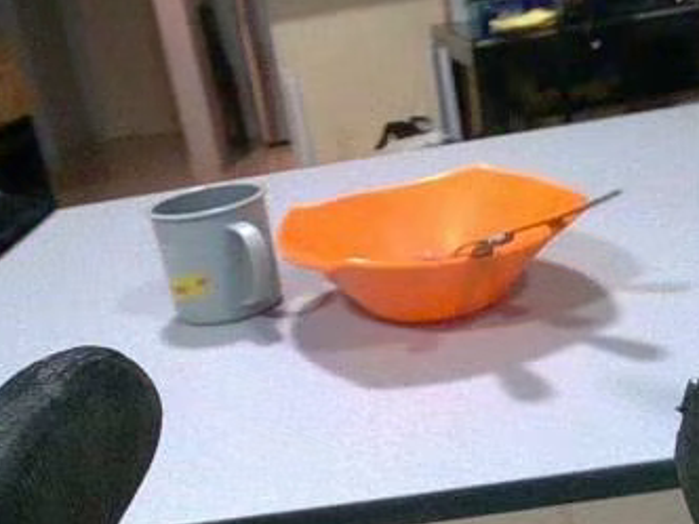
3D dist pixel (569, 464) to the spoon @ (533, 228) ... 6.4 in
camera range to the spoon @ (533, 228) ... 19.4 in
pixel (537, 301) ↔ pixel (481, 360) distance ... 2.9 in
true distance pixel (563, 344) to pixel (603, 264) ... 4.3 in
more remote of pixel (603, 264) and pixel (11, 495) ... pixel (603, 264)
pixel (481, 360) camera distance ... 18.4 in
